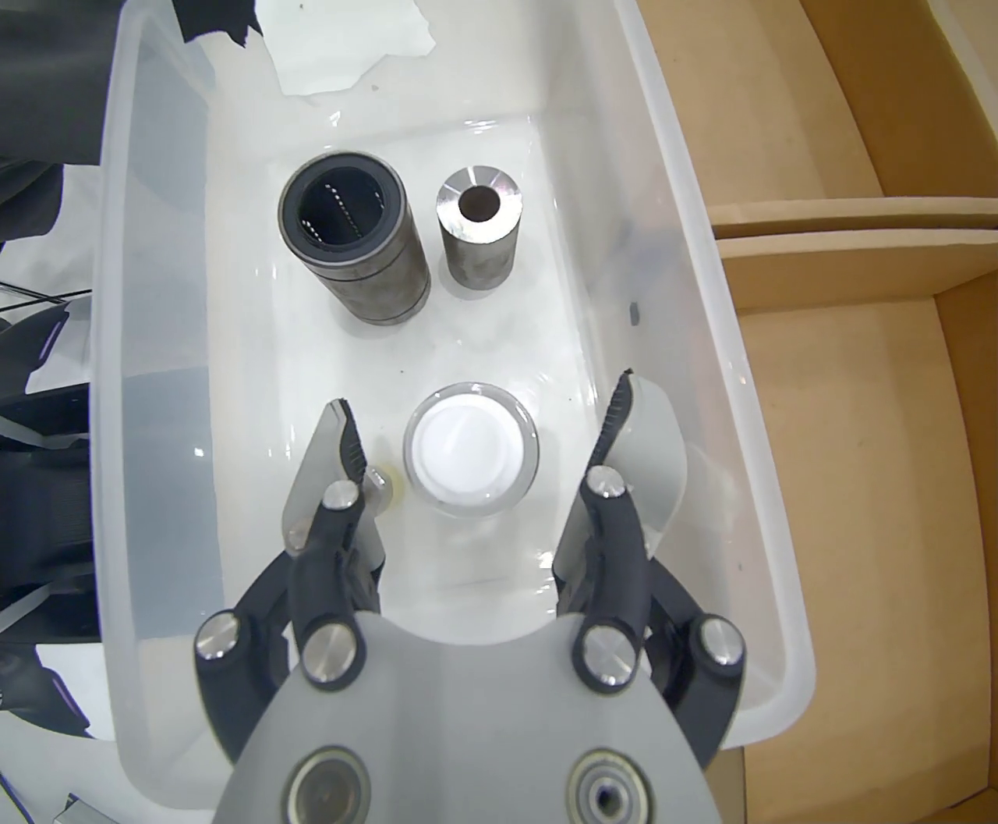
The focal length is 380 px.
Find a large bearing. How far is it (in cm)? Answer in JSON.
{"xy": [365, 257], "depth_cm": 14.0}
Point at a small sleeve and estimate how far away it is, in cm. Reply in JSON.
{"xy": [475, 240], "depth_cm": 16.0}
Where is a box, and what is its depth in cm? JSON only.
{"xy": [859, 467], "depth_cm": 19.2}
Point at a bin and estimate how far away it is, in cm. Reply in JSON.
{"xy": [686, 232], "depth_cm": 11.1}
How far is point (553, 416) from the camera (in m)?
0.203
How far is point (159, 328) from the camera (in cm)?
13.0
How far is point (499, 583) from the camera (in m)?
0.193
